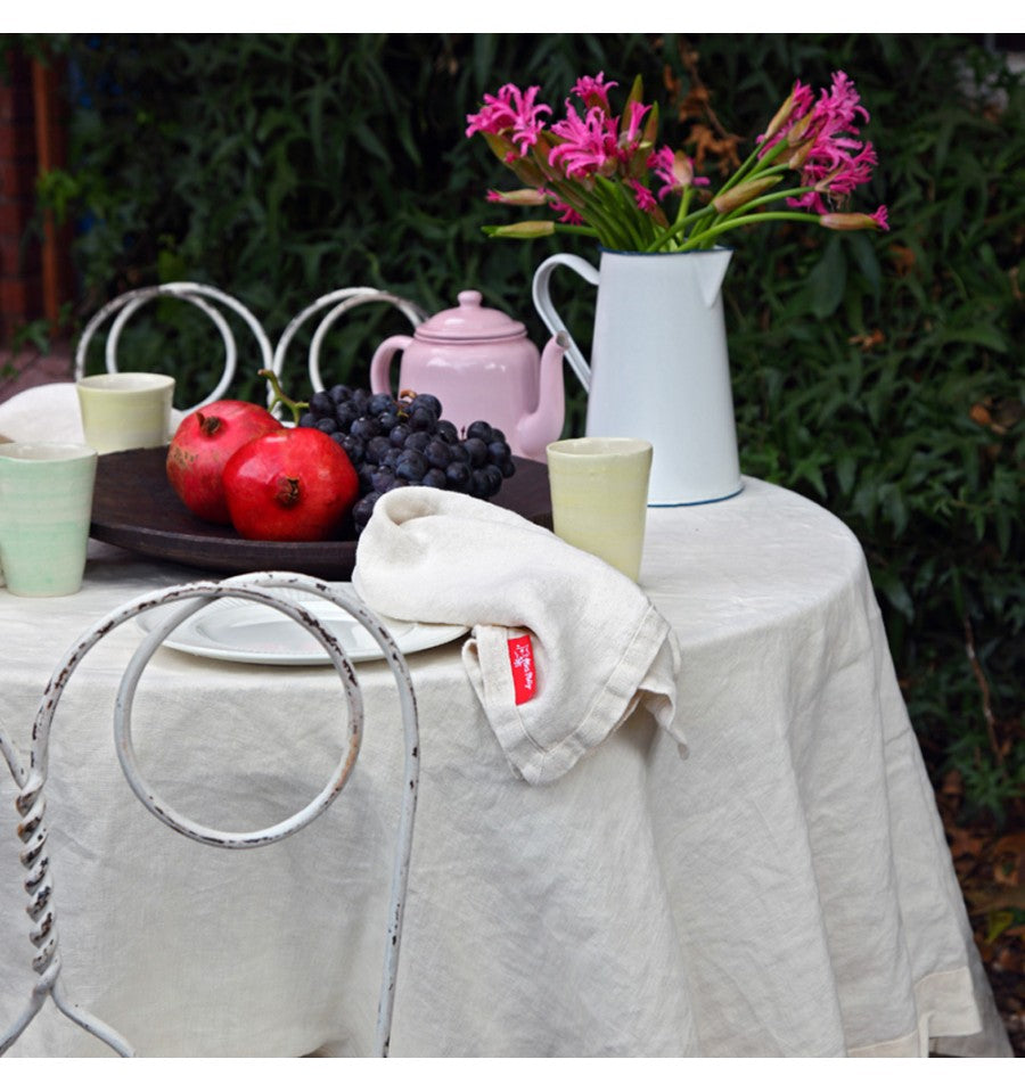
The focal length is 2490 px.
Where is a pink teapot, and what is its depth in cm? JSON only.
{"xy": [482, 374], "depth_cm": 232.8}
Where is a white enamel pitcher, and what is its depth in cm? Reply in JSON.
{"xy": [658, 364], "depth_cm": 220.4}
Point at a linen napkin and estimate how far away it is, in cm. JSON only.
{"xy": [523, 623], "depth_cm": 177.9}
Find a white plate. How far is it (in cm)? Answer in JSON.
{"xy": [286, 635], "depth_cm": 189.1}
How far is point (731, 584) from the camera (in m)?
1.987
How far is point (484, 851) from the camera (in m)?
1.803
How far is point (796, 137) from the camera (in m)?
2.128
